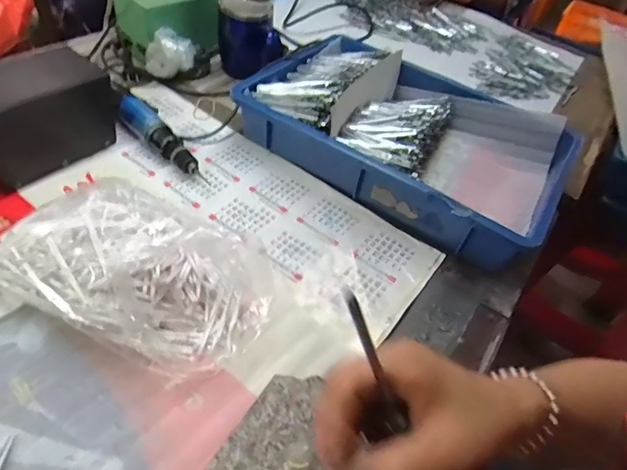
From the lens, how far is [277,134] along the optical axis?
58.0 centimetres

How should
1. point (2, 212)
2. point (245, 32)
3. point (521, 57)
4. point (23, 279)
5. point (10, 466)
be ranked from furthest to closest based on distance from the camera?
1. point (521, 57)
2. point (245, 32)
3. point (2, 212)
4. point (23, 279)
5. point (10, 466)

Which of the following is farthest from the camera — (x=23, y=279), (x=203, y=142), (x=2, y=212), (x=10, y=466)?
(x=203, y=142)

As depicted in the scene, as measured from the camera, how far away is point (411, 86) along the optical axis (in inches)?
28.59

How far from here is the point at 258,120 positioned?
0.582 meters

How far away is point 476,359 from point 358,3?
96.4 centimetres

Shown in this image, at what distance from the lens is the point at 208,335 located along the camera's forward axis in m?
0.409

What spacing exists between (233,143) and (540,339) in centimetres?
94.4

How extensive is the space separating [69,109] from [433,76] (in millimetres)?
544

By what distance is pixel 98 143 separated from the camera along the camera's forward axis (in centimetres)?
57.7

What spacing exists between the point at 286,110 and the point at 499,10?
4.149ft

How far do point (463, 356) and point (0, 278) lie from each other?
44.8 centimetres

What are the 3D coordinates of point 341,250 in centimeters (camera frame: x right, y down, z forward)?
(3.4, 1.8, 51.2)

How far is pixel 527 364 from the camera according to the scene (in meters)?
1.156

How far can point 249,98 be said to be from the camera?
0.583 metres

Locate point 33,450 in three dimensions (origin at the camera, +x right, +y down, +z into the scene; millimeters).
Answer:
(-217, 167, 332)

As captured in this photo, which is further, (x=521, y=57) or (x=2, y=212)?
(x=521, y=57)

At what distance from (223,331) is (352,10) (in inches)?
34.56

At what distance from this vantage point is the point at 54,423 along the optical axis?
0.348 m

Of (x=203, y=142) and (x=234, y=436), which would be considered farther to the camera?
(x=203, y=142)

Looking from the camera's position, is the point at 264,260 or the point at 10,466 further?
the point at 264,260

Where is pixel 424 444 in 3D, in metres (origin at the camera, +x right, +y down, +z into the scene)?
(0.053, 0.101, 0.206)

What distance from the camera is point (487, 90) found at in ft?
2.957
